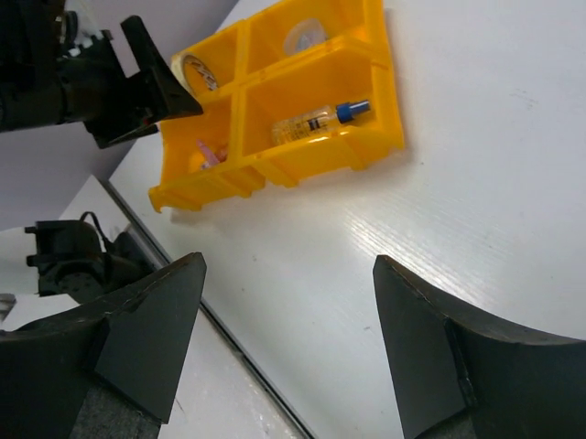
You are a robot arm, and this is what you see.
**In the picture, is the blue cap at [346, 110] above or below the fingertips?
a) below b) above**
b)

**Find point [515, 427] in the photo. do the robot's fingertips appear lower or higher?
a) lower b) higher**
b)

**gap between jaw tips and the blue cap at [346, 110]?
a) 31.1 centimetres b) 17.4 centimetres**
a)

